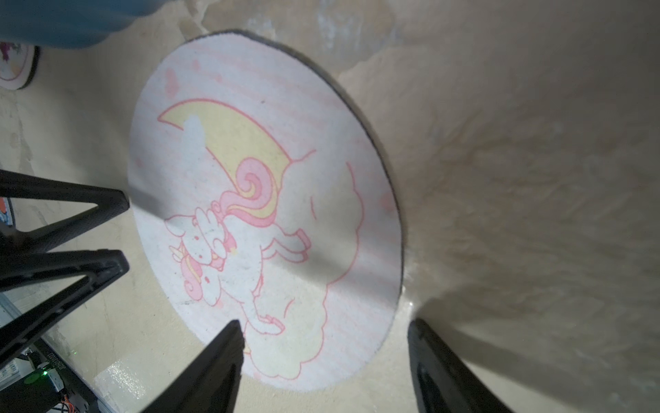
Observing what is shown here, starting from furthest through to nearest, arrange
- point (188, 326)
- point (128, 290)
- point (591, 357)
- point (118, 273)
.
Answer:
point (128, 290) > point (188, 326) > point (118, 273) > point (591, 357)

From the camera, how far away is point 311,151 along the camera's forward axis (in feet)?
0.319

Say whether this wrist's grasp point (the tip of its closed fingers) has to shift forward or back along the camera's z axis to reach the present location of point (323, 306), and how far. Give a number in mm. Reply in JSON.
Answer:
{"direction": "forward", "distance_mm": 22}

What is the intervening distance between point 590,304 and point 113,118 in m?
0.245

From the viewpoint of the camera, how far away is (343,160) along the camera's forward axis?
0.303 feet

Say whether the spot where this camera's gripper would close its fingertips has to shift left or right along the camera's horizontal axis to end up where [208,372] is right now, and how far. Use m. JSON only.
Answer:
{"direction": "left", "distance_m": 0.036}

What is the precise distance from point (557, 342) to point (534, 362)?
0.011 meters

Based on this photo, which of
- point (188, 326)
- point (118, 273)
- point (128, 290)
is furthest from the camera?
point (128, 290)

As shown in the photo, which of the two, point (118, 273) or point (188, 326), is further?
point (188, 326)

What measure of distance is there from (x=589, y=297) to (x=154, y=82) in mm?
202

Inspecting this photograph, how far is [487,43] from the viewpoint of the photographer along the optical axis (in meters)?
0.066

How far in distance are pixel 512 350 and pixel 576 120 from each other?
0.075 m

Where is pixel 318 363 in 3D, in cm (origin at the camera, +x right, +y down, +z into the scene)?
(-0.4, 8.3, 12.9)

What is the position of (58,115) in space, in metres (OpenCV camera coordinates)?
(-0.206, -0.064, 0.178)

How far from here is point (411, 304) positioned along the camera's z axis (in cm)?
9.7

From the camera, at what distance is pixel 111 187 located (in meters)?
0.171

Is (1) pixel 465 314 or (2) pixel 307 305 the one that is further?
(2) pixel 307 305

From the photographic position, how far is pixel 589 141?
63 millimetres

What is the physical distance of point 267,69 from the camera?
3.76 inches

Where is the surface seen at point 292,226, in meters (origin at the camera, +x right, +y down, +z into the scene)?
(-0.016, 0.009, 0.112)

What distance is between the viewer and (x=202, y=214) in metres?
0.136

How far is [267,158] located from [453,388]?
101 mm

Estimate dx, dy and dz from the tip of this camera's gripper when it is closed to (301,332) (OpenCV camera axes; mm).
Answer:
(-14, 15, 33)

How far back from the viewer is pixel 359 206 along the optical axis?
0.311 ft

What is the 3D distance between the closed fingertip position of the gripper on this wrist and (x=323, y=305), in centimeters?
2.2

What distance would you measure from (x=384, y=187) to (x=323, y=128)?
1.28 inches
